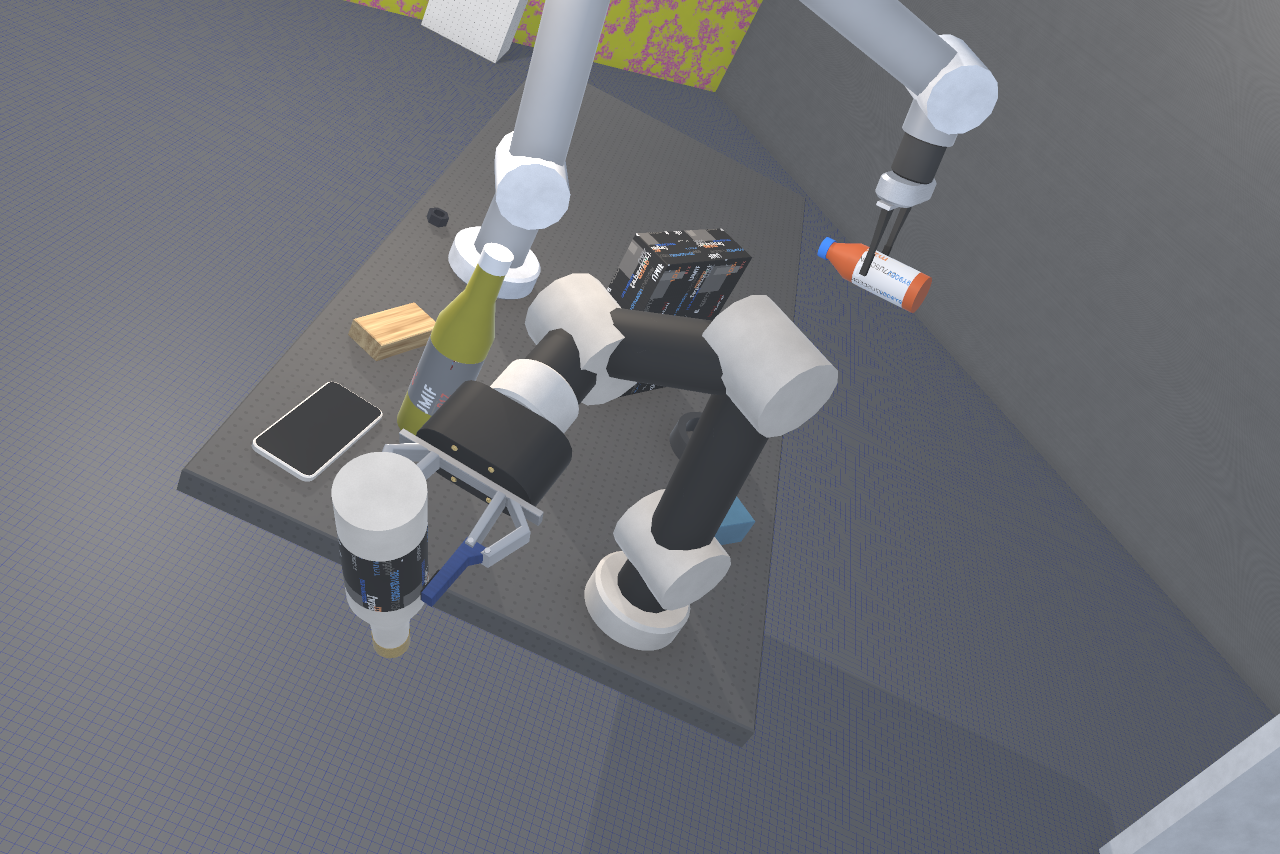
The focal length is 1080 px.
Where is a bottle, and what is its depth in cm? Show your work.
Location: (383, 543)
Endpoints: (340, 556), (427, 553)
Size in pixels = sqrt((427 - 340)^2 + (556 - 553)^2) = 87 px
Physical size: about 5.7 cm
Distance from the camera = focal length * physical size / size in pixels = 1080 * 5.7 / 87 = 70.8 cm
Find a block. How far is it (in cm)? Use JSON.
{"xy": [392, 331], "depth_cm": 121.2}
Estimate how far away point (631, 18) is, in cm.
438.4
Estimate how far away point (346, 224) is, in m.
2.766
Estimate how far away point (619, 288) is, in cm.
125.9
